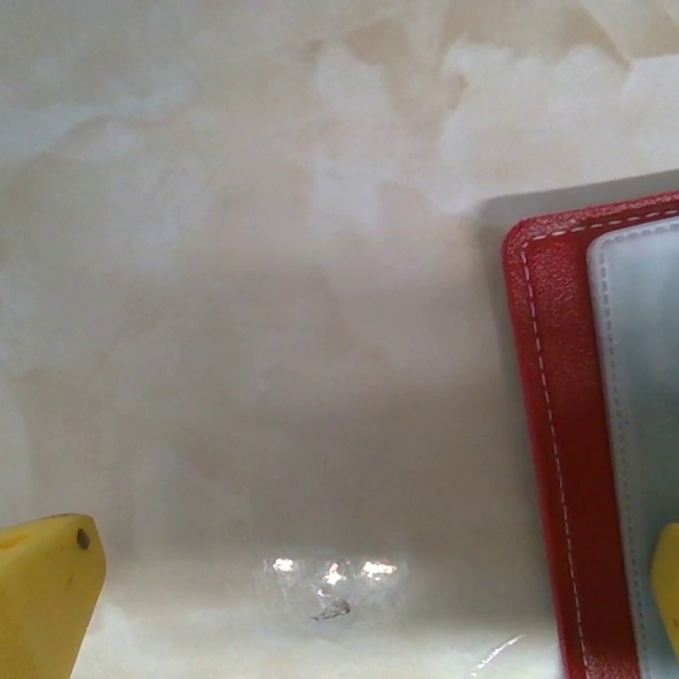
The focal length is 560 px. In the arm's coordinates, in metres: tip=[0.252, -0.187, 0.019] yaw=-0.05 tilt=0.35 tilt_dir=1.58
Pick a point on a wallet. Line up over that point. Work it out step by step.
Wallet: at (674, 314)
Going straight down, the gripper lands at: (379, 524)
Error right in the image ≈ 0.048 m
Error up in the image ≈ 0.039 m
Image right, in the arm's axes = (cos(yaw), sin(yaw)) = (cos(-0.05), sin(-0.05)) = (0.999, -0.050)
Image up, in the arm's axes = (-sin(yaw), cos(yaw)) = (0.050, 0.999)
Move = error right × image right + error up × image up = 0.048 × (0.999, -0.050) + 0.039 × (0.050, 0.999) = (0.050, 0.037) m
New position = tip + move = (0.252, -0.187) + (0.050, 0.037) = (0.302, -0.150) m
Length of the move = √(0.050² + 0.037²) = 0.062 m
Lined up to begin with (within 0.02 m)? 0.062 ≥ 0.02, so no
